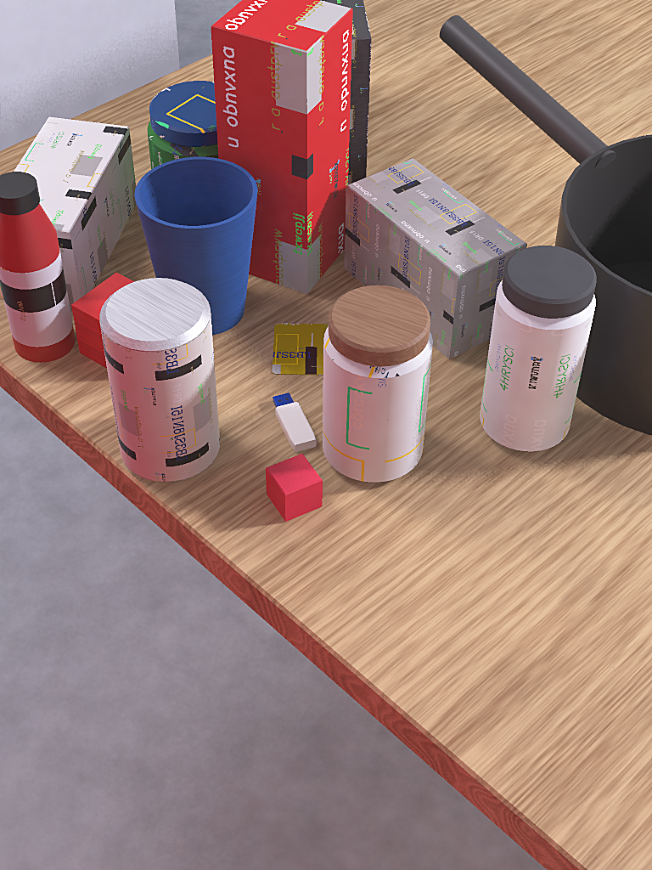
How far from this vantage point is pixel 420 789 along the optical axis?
1.545 meters

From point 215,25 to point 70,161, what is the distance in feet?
0.581

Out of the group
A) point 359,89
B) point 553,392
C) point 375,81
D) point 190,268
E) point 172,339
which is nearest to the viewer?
point 172,339

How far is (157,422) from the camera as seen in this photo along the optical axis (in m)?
0.774

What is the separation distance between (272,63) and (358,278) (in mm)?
193

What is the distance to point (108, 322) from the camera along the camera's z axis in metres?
0.743

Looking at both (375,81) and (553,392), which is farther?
(375,81)

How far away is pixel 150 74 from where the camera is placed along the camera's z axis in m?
2.403

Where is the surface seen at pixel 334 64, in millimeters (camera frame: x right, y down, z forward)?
(6, -250, 853)

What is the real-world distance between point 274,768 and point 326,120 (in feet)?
3.073

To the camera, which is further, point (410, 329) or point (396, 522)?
point (396, 522)

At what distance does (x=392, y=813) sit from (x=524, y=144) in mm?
832

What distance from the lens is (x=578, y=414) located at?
867mm

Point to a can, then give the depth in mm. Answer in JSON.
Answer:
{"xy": [162, 378], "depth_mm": 748}

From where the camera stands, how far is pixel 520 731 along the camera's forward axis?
694 millimetres

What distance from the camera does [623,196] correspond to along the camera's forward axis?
928 mm

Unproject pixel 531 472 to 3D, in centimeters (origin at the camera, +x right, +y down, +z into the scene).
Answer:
(13.5, 2.5, 82.8)

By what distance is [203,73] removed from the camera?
1173 mm
